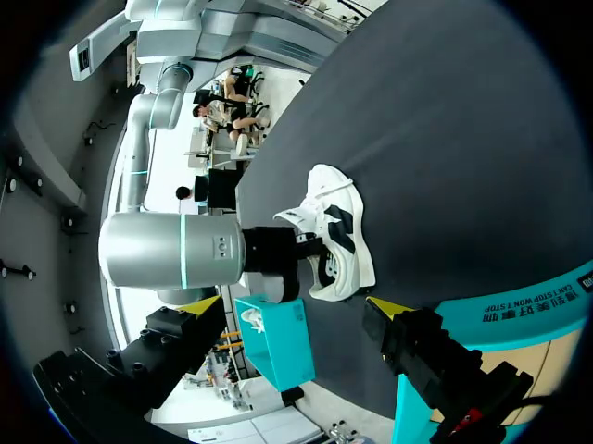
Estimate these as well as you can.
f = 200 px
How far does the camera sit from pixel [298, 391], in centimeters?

Around 203.1 centimeters.

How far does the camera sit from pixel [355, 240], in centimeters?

Around 35.6 centimeters.

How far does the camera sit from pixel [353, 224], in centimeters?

Around 36.3 centimeters.

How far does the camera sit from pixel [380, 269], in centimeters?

Around 33.8 centimeters.

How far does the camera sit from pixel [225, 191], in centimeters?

Around 213.6 centimeters.

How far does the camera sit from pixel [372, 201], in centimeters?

Around 35.2 centimeters.

